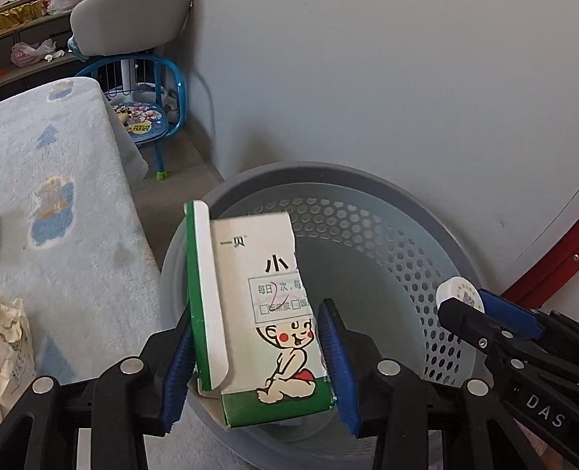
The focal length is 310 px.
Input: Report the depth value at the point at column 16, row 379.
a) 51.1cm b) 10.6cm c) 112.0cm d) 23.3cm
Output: b
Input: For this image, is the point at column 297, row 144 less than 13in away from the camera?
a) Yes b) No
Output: b
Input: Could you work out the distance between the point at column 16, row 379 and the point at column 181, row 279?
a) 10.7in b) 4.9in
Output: b
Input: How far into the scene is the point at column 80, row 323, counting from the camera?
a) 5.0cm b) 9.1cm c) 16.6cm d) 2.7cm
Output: c
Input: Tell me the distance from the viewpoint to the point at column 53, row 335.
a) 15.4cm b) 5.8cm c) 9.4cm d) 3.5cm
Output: a
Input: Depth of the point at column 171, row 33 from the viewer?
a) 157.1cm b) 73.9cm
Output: b
